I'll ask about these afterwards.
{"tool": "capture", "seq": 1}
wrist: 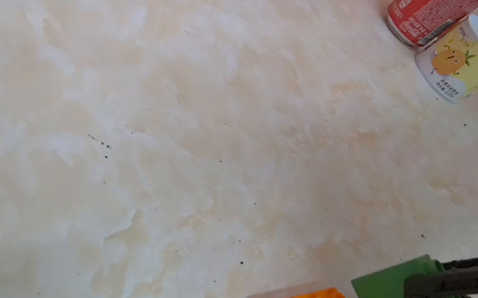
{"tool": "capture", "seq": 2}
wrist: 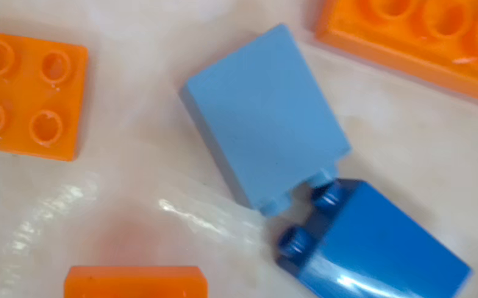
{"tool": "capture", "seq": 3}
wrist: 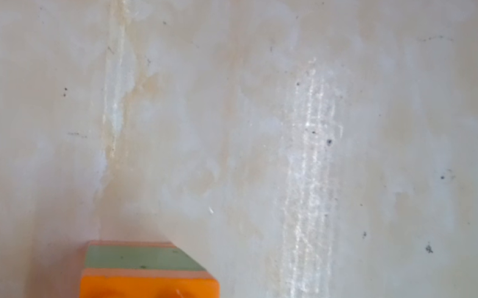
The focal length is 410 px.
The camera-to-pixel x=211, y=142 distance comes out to 15.7 centimetres.
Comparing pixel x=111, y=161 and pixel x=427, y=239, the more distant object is pixel x=427, y=239.
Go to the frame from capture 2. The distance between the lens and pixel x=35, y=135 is 10.3 centimetres.
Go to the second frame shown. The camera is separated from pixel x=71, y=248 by 11.7 centimetres.
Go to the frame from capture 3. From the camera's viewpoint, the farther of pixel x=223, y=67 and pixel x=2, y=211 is pixel x=223, y=67.
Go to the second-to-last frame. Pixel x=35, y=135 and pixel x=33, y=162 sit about 1.6 centimetres from each other.
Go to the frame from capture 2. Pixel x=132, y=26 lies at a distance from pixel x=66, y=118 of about 3.5 centimetres.
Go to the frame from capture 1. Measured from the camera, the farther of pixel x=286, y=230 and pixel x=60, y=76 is pixel x=286, y=230.
